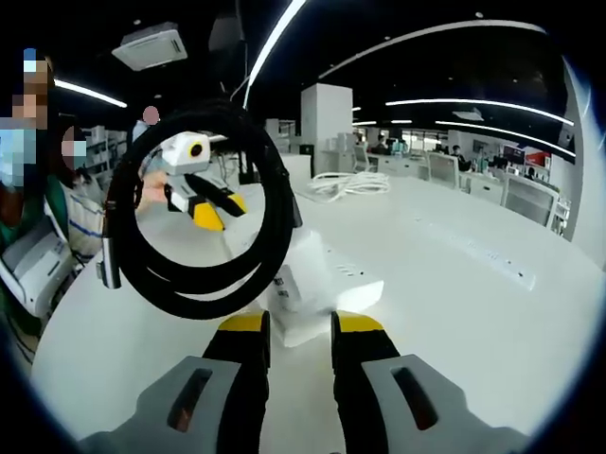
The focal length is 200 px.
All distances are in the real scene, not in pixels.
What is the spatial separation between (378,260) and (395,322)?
9.7cm

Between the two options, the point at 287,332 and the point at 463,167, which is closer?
the point at 287,332

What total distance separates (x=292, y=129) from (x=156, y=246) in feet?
18.893

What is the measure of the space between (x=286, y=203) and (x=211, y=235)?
0.762 feet

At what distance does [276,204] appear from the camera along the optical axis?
0.313 ft

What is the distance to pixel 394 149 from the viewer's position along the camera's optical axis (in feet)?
12.078

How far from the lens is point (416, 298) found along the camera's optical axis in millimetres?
161

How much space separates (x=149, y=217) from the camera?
1.211ft

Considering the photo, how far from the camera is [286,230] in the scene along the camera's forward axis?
9.8cm

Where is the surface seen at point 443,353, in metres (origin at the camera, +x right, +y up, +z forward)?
(0.107, -0.095, 0.099)

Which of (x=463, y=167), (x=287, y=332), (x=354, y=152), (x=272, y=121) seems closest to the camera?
(x=287, y=332)

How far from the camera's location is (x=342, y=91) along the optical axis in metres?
4.059

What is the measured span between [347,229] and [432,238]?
14.7 centimetres

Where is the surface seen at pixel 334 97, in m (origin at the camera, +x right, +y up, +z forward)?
(0.800, 3.124, 4.097)

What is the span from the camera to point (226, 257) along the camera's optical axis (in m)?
0.231

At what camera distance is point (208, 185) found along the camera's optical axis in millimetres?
292

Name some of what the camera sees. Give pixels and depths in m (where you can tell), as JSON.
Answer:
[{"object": "charger", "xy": [302, 279], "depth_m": 0.111}, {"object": "black cable coil", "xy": [275, 208]}]

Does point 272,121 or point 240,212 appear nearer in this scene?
point 240,212
